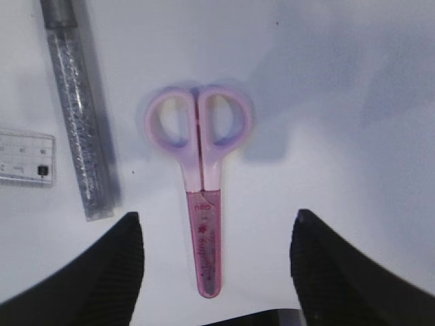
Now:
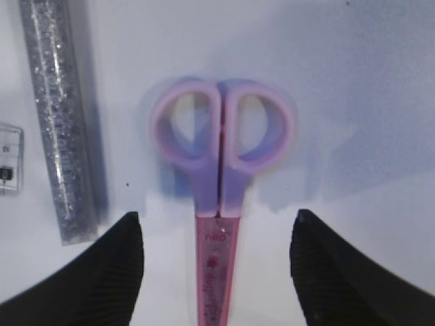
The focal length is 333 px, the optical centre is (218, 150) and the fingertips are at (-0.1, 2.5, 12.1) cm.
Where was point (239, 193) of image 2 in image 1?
[216, 170]
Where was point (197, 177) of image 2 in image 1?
[183, 161]
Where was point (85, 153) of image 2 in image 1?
[99, 148]
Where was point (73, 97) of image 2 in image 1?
[88, 107]
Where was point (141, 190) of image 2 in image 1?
[144, 176]
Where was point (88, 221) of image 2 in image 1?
[105, 201]
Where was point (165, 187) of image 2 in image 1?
[160, 171]
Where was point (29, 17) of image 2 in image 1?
[56, 56]
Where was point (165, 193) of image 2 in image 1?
[161, 176]
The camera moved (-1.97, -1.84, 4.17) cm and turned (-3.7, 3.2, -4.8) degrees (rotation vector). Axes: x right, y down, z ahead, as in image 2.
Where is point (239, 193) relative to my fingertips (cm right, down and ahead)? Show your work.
Match in image 1: (216, 170)
Lens distortion: small
With the camera's turn undone = (216, 170) rotated by (3.7, -3.2, 4.8) degrees = (197, 147)
Disparity in y = 147 − 193 = -46 px
Pixels from centre = 147 − 150 = -3 px
Depth = (focal length × move down − pixels from centre × move ahead) / disparity = (333 × (-1.84) − (-3) × 4.17) / (-46) = (-612.72 − (-12.51)) / (-46) = -600.21 / (-46) = 13.0 cm
Right of the camera = (x − centre x) × depth / focal length = (239 − 218) × 13.0 / 333 = 0.8 cm
Down from the camera = (y − centre y) × depth / focal length = (193 − 150) × 13.0 / 333 = 1.7 cm
Offset = (right, down, depth) − fingertips = (0.8, 1.7, 13.0) − (-0.1, 2.5, 12.1) = (0.9, -0.8, 0.9) cm
Would the fingertips close on that exact spot? maybe
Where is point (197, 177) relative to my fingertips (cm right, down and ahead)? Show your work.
Match in image 1: (183, 161)
Lens distortion: small
With the camera's turn undone = (183, 161) rotated by (3.7, -3.2, 4.8) degrees = (164, 136)
Disparity in y = 136 − 177 = -41 px
Pixels from centre = 136 − 150 = -14 px
Depth = (focal length × move down − pixels from centre × move ahead) / disparity = (333 × (-1.84) − (-14) × 4.17) / (-41) = (-612.72 − (-58.38)) / (-41) = -554.34 / (-41) = 13.5 cm
Right of the camera = (x − centre x) × depth / focal length = (197 − 218) × 13.5 / 333 = -0.9 cm
Down from the camera = (y − centre y) × depth / focal length = (177 − 150) × 13.5 / 333 = 1.1 cm
Offset = (right, down, depth) − fingertips = (-0.9, 1.1, 13.5) − (-0.1, 2.5, 12.1) = (-0.8, -1.4, 1.4) cm
Would the fingertips close on that exact spot? no
